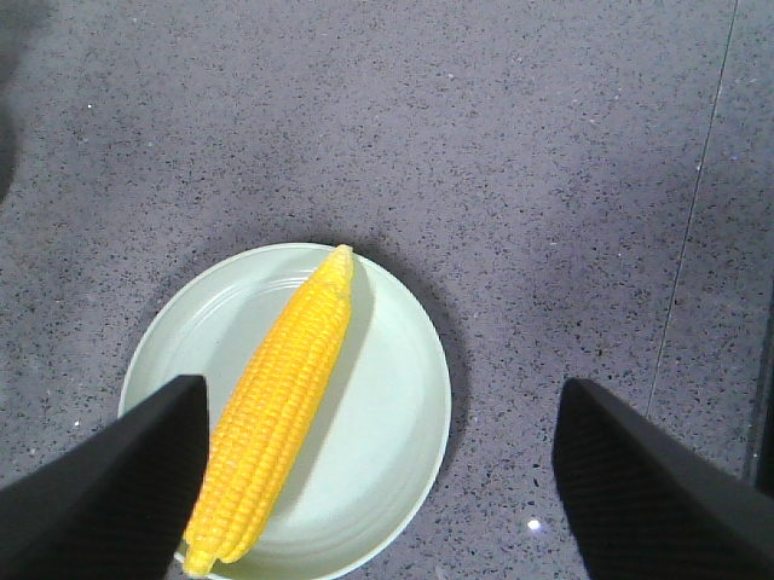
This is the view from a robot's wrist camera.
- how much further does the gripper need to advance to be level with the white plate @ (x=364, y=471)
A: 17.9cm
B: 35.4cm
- A: 17.9cm
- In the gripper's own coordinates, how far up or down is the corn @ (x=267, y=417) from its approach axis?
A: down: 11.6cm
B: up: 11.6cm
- A: down: 11.6cm
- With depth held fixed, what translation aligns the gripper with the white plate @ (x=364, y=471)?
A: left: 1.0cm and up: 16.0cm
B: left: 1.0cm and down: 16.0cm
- B: left: 1.0cm and down: 16.0cm
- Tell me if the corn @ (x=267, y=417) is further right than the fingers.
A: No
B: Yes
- A: No
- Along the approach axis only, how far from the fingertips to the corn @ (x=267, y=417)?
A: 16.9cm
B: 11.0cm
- A: 16.9cm
